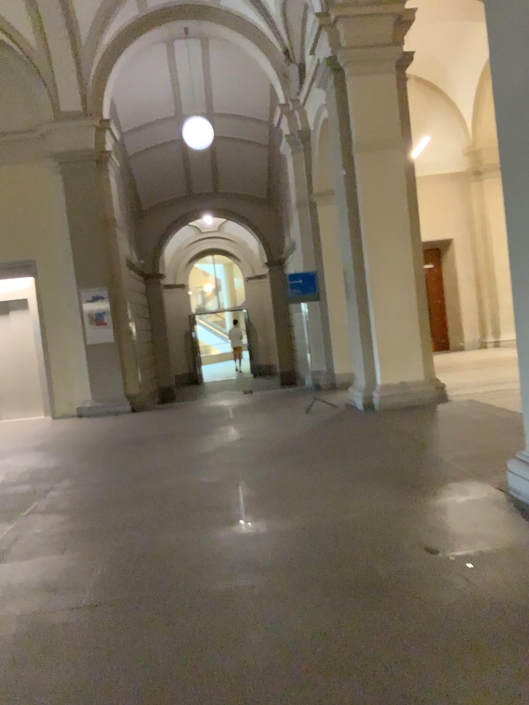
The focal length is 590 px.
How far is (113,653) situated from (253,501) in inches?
70.7

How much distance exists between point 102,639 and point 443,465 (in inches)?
108

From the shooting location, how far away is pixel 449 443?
191 inches

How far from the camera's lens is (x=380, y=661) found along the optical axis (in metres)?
2.02

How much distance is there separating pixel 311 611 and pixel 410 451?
8.46 ft

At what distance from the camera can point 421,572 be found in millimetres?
2646

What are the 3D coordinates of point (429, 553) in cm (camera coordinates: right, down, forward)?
(79, 98, 284)

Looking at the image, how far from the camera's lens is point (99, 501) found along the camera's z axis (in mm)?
4340

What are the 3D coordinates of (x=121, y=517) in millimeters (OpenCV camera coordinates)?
(-958, 1111, 3922)

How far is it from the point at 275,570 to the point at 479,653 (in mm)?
1079

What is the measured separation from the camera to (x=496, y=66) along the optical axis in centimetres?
325

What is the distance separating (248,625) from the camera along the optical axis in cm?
235

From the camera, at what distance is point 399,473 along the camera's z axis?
166 inches

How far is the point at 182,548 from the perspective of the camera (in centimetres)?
327

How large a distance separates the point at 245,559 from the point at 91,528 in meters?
1.25

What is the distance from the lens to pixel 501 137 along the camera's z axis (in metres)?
3.30

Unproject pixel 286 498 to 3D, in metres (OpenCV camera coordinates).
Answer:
(0.14, 1.00, 3.97)
